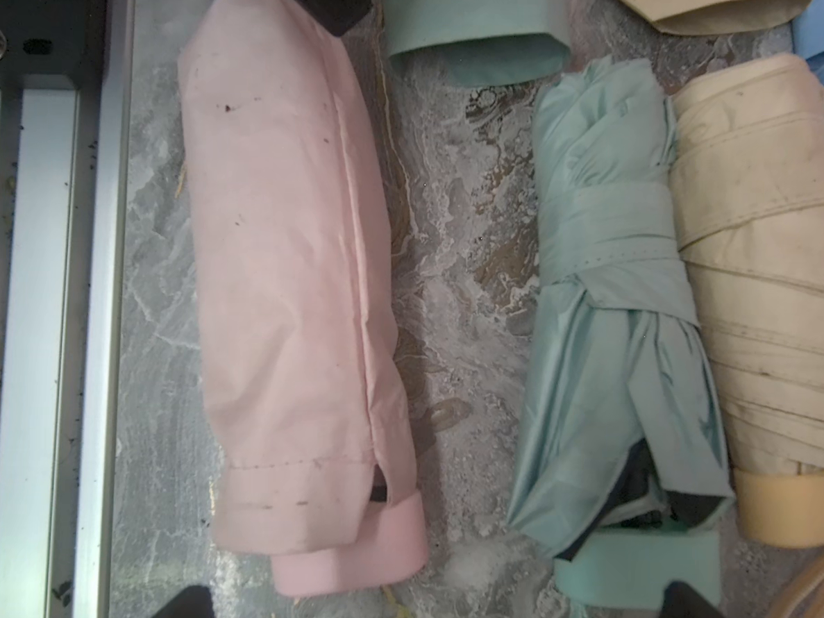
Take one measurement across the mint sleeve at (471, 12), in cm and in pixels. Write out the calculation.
True size ≈ 6.8 cm
Edge pixels: (382, 12), (566, 12)
Size in pixels = 566 − 382 = 184 px
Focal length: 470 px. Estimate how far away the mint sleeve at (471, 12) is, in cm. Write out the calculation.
Depth = focal length × true size ÷ size in pixels = 470 × 6.8 ÷ 184 = 17.4 cm
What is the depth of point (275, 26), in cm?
14.6
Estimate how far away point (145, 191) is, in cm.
18.6
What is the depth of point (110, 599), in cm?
17.2
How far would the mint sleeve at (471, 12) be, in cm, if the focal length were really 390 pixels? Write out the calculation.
Depth = focal length × true size ÷ size in pixels = 390 × 6.8 ÷ 184 = 14.4 cm
